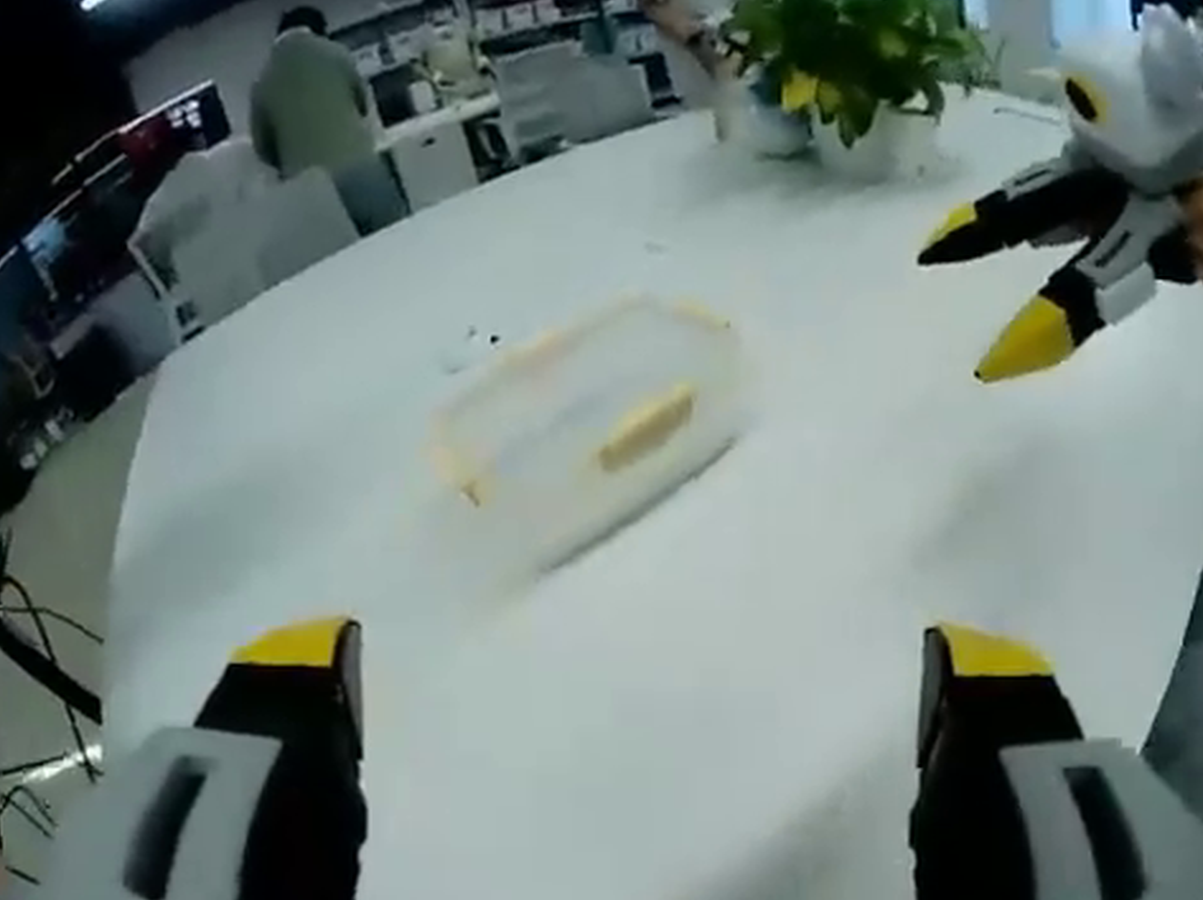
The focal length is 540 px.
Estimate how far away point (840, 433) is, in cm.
34.4
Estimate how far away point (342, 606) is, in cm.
29.0
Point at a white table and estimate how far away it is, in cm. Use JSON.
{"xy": [858, 591], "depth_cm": 25.3}
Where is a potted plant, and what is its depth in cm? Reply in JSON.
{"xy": [858, 57], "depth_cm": 57.0}
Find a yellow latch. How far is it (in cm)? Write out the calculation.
Pixel: (649, 425)
Edges: (597, 460), (695, 396)
Apparent size = √((695 - 597)² + (460 - 396)²) = 117 px
Actual size ≈ 6.9 cm
Depth = focal length · actual size / apparent size = 540 · 6.9 / 117 = 31.8 cm
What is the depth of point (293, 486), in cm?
39.1
